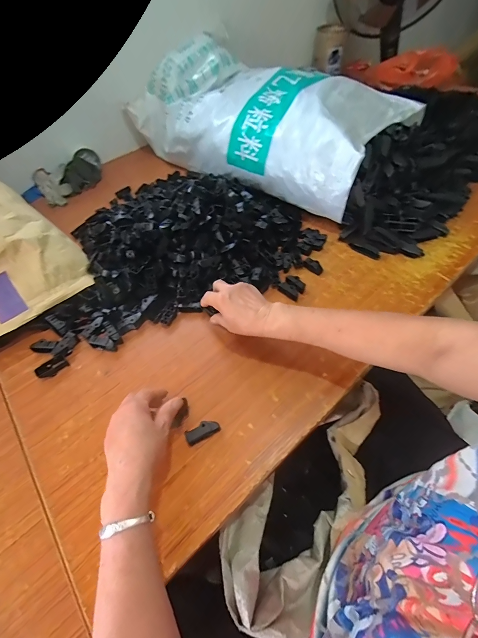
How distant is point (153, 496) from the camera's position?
38.4 centimetres

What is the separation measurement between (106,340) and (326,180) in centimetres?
53.6

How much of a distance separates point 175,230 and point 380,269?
1.381 feet

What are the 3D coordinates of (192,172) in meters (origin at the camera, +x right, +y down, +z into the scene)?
(-0.136, -0.428, 0.834)

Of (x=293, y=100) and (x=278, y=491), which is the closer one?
(x=278, y=491)

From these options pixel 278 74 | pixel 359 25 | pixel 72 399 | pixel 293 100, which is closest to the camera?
pixel 72 399

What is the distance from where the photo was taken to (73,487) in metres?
0.40

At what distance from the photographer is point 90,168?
84.6 cm

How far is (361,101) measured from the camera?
62.4 centimetres

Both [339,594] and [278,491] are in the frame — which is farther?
[278,491]

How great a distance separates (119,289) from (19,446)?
0.29 metres

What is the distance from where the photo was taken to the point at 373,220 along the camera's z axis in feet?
2.05

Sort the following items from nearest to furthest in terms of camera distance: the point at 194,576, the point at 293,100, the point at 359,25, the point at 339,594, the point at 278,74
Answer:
the point at 339,594, the point at 194,576, the point at 293,100, the point at 278,74, the point at 359,25

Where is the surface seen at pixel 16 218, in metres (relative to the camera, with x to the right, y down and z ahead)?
(-0.433, -0.195, 0.554)

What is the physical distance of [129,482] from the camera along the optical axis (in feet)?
0.99

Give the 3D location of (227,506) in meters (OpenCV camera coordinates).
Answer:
(-0.015, 0.245, 0.371)

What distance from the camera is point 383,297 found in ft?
1.77

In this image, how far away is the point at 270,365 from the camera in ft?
1.56

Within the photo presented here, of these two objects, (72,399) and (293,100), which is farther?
(293,100)

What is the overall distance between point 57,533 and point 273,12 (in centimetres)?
184.6

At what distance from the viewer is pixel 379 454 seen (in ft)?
1.60

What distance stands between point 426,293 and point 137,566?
1.942 feet

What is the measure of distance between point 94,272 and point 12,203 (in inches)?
8.65
